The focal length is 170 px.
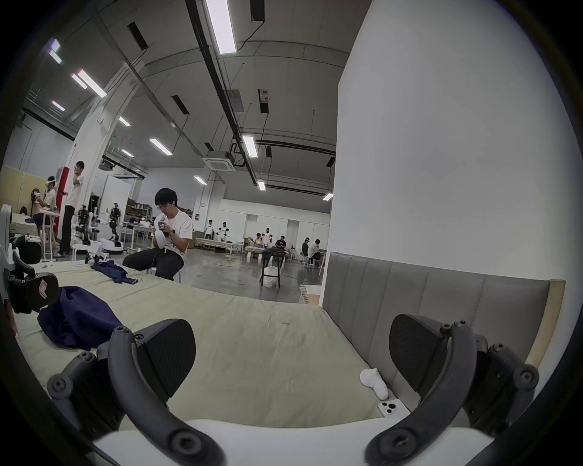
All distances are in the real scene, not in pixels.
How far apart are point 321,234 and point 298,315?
7128 mm

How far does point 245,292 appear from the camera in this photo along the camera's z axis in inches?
106.22

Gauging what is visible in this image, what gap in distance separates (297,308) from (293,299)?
182.0cm

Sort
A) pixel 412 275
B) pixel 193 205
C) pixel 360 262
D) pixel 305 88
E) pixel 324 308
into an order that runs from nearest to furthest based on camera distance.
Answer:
1. pixel 412 275
2. pixel 360 262
3. pixel 324 308
4. pixel 305 88
5. pixel 193 205

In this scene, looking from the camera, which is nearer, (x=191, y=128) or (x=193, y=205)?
(x=191, y=128)

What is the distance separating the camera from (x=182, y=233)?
1395 mm

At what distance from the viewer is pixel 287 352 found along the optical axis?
0.533 m

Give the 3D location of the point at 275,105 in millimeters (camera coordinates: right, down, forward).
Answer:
(-518, -4239, 4686)

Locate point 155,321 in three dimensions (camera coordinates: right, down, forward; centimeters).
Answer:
(-54.7, 35.1, 49.1)

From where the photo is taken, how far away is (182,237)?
139.9 centimetres

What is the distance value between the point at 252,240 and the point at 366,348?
7.458 metres

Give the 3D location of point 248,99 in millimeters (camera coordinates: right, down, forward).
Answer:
(-1410, -4399, 4451)

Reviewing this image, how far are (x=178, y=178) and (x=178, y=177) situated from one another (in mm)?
71

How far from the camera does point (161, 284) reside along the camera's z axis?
0.900 metres

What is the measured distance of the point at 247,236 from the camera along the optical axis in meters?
7.655

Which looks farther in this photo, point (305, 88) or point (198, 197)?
point (198, 197)

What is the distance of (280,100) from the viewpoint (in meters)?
4.465

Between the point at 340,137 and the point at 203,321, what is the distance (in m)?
1.894

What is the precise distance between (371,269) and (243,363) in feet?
1.815

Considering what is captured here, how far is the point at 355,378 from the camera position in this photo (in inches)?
15.41

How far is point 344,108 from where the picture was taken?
4.828ft

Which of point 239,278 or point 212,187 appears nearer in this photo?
point 239,278

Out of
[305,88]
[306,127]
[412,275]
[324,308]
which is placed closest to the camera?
[412,275]
